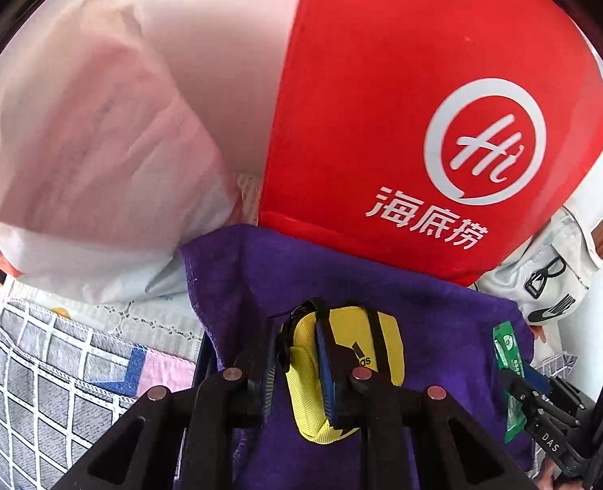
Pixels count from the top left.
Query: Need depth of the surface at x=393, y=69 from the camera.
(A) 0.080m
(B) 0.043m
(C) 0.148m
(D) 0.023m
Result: (A) 0.080m
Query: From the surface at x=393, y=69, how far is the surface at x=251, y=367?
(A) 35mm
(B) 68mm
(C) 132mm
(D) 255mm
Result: (C) 132mm
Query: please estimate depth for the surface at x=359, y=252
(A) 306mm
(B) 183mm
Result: (B) 183mm
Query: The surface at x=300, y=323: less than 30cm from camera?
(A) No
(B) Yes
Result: (B) Yes
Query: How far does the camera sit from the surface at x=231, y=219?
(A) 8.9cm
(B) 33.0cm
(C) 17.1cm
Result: (C) 17.1cm
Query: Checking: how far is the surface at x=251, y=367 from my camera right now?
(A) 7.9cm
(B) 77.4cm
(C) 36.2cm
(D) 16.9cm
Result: (A) 7.9cm
